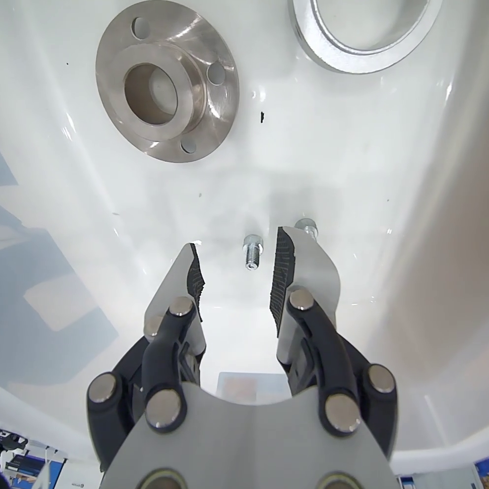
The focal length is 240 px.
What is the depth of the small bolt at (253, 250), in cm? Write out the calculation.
Physical size ≈ 2.2 cm
Opposite edges: (253, 234), (253, 270)
Apparent size = 270 - 234 = 36 px
Distance = focal length · physical size / apparent size = 240 · 2.2 / 36 = 14.7 cm
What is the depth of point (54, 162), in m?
0.12
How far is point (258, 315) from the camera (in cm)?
19.7
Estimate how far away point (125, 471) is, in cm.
4.7
